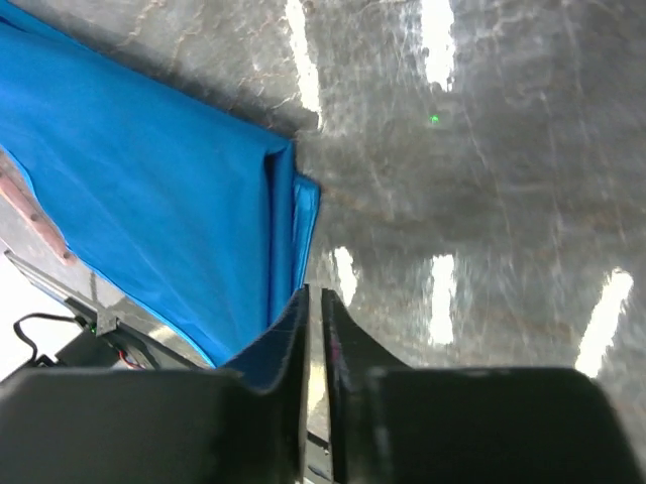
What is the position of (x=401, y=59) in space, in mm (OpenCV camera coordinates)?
(19, -42, 91)

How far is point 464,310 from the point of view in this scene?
0.131 m

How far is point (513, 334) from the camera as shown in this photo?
12.6 centimetres

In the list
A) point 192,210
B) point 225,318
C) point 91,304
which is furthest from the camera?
point 91,304

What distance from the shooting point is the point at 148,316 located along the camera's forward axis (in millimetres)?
375

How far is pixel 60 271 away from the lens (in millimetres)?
494

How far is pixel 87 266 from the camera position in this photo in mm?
392

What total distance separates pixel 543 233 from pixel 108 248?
29.5cm

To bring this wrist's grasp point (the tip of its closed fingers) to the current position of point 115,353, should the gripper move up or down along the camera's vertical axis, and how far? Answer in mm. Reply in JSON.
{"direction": "down", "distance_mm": 126}

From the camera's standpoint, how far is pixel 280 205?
141 mm

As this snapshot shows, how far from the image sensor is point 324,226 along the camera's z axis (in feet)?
0.474

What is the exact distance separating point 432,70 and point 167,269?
0.206 meters

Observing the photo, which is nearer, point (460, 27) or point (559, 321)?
point (460, 27)

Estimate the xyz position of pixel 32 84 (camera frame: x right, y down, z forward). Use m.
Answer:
(-0.135, -0.075, 0.183)

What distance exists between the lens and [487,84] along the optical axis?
84mm

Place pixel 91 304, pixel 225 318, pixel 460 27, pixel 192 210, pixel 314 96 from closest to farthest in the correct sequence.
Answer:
1. pixel 460 27
2. pixel 314 96
3. pixel 192 210
4. pixel 225 318
5. pixel 91 304

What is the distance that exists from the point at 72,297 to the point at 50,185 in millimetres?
352

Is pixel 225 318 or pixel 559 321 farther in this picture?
pixel 225 318

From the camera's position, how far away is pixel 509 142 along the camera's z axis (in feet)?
0.292

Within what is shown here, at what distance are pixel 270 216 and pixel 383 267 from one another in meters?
0.046

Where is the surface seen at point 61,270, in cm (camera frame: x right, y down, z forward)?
(-32.2, 3.4, 48.5)

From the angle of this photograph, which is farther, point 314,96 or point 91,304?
point 91,304

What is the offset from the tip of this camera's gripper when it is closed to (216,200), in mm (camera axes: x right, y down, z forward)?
(-40, -38, 11)

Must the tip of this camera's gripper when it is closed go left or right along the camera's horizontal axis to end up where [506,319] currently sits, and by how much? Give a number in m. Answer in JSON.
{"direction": "right", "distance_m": 0.060}

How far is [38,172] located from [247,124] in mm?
234

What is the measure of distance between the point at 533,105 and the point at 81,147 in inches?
8.20

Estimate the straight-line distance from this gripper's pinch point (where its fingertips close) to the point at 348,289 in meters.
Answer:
0.018
